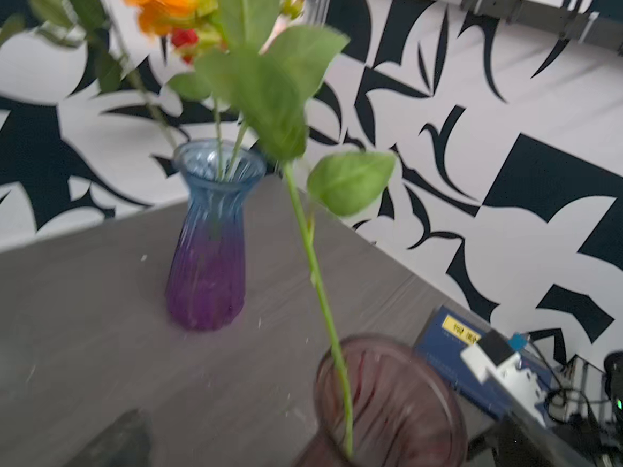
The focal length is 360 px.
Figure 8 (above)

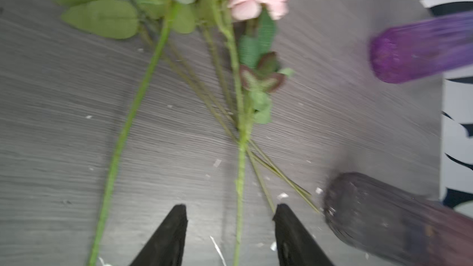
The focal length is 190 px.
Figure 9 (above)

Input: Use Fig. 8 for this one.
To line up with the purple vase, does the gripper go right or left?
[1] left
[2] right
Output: [1]
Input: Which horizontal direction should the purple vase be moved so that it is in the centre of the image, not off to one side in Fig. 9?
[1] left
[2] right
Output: [1]
